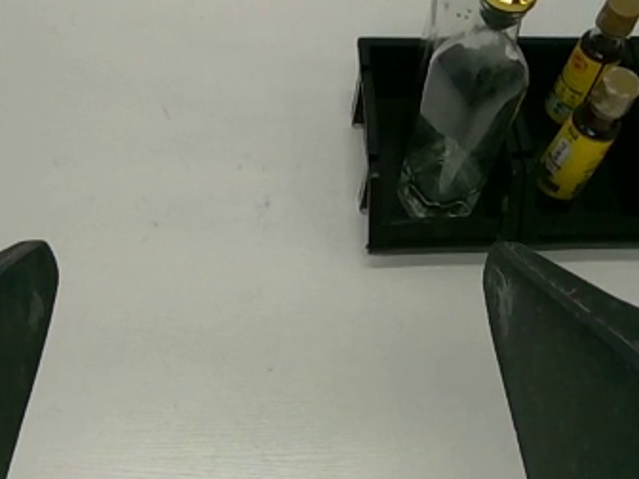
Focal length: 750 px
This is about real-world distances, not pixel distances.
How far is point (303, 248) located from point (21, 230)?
23.6 centimeters
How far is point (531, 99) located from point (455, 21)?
24.3 centimeters
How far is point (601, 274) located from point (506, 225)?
9.9 centimeters
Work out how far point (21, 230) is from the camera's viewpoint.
61.8 centimeters
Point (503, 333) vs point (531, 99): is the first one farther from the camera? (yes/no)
no
